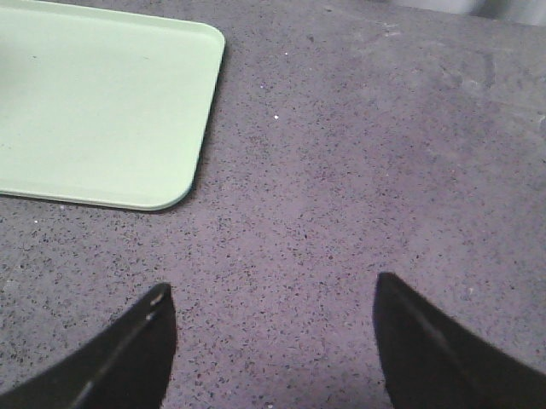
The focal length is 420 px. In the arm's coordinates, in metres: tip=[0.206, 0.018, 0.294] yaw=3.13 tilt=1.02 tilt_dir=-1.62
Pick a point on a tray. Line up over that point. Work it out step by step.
Tray: at (107, 91)
Spot straight below the gripper: below the picture
Gap right in the picture ~ -0.161 m
Gap up in the picture ~ 0.301 m
Picture right, in the arm's axes = (cos(yaw), sin(yaw)) = (cos(3.13), sin(3.13)) = (-1.000, 0.012)
Picture up, in the arm's axes = (-sin(yaw), cos(yaw)) = (-0.012, -1.000)
Move = gap right * picture right + gap up * picture up = -0.161 * (-1.000, 0.012) + 0.301 * (-0.012, -1.000) = (0.157, -0.303) m
New position = tip + move = (0.206, 0.018) + (0.157, -0.303) = (0.363, -0.285) m
Distance to move = sqrt(0.157**2 + (-0.303)**2) = 0.341 m
Lined up before moving (within 0.02 m)? 0.341 >= 0.02, so no
